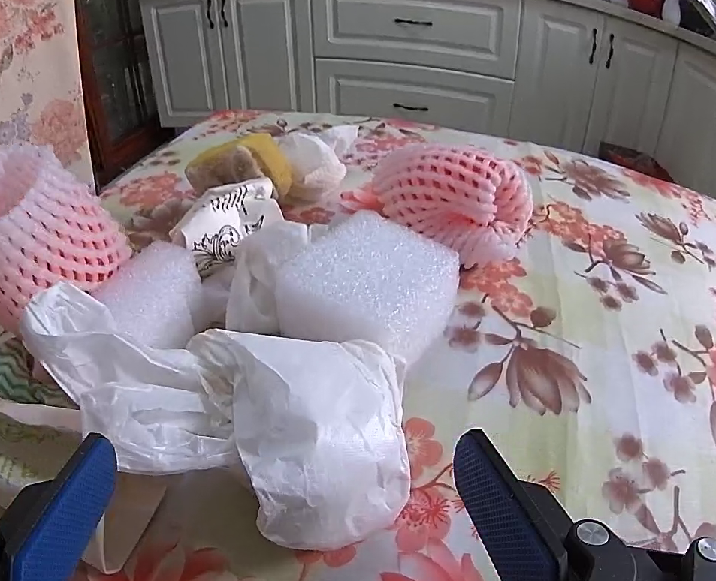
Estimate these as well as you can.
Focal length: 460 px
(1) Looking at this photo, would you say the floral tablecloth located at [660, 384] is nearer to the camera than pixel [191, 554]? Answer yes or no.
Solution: No
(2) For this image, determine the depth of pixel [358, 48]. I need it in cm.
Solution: 151.2 centimeters
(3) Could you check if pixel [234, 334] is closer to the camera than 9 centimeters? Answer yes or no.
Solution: No
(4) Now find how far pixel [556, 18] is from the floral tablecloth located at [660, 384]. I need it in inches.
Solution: 59.2 inches
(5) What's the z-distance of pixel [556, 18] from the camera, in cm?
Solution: 125.9 centimeters
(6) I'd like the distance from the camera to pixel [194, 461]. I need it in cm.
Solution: 12.6 centimeters
